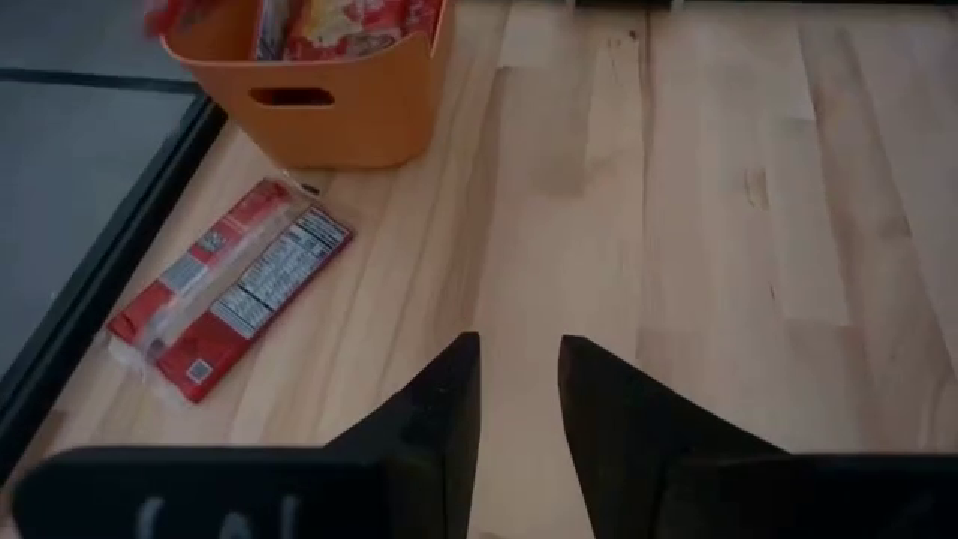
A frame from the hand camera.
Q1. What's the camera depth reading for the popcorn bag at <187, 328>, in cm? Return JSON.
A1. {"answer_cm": 33.3}

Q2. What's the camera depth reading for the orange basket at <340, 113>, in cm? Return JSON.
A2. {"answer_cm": 34.4}

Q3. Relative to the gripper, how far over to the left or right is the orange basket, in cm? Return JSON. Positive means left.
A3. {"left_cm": 11.2}

